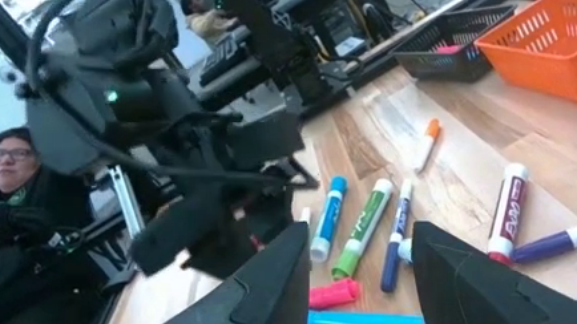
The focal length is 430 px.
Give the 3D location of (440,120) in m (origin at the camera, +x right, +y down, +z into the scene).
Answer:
(0.179, -0.049, 0.493)

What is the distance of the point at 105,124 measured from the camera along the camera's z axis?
28.0cm

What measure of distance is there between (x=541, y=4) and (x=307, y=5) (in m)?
0.78

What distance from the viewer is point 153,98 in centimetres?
33.2

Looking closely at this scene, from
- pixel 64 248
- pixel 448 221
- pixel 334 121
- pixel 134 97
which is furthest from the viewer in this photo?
pixel 64 248

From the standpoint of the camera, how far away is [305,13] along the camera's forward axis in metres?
1.17

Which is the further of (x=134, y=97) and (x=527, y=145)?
(x=527, y=145)

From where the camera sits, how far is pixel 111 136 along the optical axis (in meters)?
0.29

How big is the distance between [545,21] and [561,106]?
14.6 centimetres

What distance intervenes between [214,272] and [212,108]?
2.909ft

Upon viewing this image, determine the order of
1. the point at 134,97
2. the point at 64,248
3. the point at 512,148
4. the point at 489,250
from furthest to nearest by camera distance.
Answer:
the point at 64,248
the point at 512,148
the point at 134,97
the point at 489,250

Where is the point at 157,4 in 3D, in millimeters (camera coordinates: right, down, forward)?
(-104, -126, 350)

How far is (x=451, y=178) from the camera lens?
0.39 m

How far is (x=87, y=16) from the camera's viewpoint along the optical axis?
0.34 m

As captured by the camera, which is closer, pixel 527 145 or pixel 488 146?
pixel 527 145

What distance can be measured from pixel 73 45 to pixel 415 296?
0.32m

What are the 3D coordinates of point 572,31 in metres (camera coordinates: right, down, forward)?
(0.317, -0.147, 0.456)

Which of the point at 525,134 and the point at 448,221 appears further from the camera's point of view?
the point at 525,134

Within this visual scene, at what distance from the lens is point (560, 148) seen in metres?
0.34

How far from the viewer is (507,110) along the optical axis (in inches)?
16.91

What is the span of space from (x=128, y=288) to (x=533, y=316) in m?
0.61

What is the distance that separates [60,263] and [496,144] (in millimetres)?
799

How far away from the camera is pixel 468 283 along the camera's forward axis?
0.234 ft
